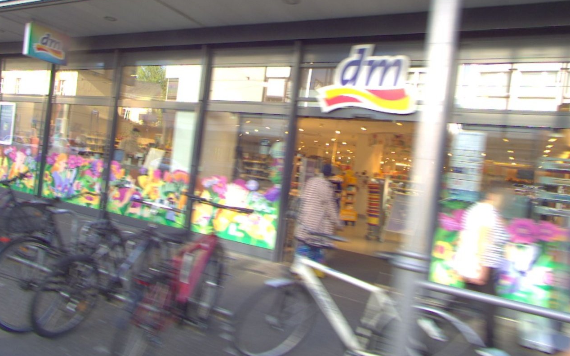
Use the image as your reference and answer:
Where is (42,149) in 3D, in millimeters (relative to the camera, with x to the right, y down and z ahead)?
(-5184, -594, 9181)

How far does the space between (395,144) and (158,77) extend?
6451mm

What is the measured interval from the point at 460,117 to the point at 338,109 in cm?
158

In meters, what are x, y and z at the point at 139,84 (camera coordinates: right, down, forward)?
(-3.28, -2.03, 9.80)

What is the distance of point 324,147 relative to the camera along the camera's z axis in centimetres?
2588

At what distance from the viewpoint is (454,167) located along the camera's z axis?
18.1 feet

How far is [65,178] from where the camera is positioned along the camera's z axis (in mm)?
8902

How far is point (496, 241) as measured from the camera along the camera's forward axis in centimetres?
404

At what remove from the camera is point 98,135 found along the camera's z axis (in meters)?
18.1

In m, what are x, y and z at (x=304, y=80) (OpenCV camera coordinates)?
(0.34, -1.66, 7.90)

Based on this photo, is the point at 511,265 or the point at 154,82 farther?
the point at 154,82

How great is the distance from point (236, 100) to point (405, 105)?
343 cm

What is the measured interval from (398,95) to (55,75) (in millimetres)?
7272

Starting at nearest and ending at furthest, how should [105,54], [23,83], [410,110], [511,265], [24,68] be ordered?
[511,265]
[410,110]
[105,54]
[24,68]
[23,83]

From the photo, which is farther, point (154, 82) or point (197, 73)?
point (154, 82)

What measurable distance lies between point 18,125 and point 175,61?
596 centimetres

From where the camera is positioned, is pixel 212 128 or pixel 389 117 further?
pixel 212 128

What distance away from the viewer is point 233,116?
793 cm

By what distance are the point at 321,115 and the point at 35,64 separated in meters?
7.02

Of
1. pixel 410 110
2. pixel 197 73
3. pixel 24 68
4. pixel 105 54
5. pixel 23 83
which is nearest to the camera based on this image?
pixel 410 110

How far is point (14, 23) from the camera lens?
317 inches

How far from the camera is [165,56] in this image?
770 cm

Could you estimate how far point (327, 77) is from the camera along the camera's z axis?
7.51 metres
